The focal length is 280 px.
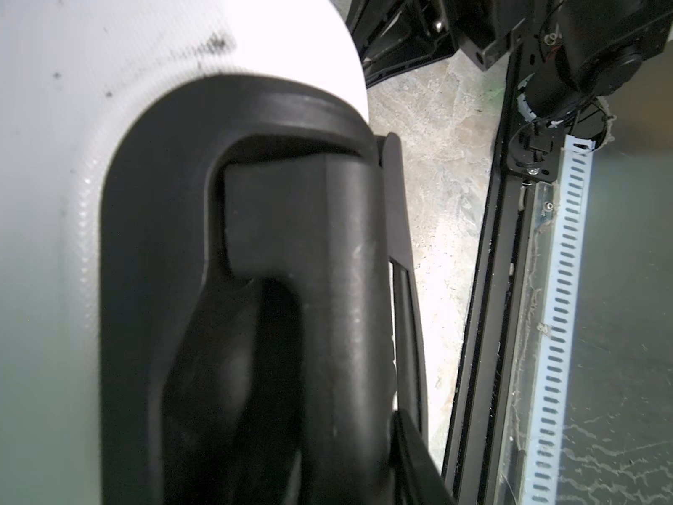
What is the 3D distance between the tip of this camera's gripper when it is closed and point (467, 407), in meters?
0.291

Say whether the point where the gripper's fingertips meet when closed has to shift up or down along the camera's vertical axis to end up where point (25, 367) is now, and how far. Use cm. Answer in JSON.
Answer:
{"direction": "up", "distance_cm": 3.0}

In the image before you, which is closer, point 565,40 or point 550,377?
point 565,40

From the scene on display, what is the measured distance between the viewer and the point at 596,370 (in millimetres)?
319

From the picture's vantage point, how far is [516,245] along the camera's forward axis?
13.56 inches

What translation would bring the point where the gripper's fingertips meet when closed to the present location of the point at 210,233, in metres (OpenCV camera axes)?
(-0.029, -0.055, -0.038)

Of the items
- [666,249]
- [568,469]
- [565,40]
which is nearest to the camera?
[565,40]

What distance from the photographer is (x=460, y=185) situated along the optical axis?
0.349 metres

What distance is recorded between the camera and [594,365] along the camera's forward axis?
1.049 feet

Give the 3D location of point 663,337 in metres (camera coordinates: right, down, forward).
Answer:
(0.398, 0.097, 0.325)

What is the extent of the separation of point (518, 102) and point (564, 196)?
0.414 ft

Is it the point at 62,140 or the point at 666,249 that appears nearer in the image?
the point at 62,140

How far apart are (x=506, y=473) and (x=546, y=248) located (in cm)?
24.7

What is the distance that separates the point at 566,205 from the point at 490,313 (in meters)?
0.167

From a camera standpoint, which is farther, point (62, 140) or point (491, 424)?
point (491, 424)

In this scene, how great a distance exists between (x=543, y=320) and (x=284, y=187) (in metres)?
0.381

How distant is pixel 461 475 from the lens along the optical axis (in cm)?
30.4

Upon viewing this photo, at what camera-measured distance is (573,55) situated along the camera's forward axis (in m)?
0.259

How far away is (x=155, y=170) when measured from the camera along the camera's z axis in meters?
0.058

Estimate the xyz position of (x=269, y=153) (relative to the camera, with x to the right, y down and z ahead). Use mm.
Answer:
(-15, -20, 63)

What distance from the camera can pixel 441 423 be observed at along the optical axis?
1.020ft

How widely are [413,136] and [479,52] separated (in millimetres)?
208

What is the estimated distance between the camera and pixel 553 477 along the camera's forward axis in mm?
303

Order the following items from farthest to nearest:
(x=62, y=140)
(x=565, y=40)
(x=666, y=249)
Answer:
(x=666, y=249) > (x=565, y=40) > (x=62, y=140)

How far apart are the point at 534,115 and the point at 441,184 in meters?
0.141

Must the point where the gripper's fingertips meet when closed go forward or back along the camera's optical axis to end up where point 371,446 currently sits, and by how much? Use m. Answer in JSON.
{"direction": "back", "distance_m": 0.038}

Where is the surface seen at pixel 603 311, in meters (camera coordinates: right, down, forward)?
(0.326, 0.067, 0.329)
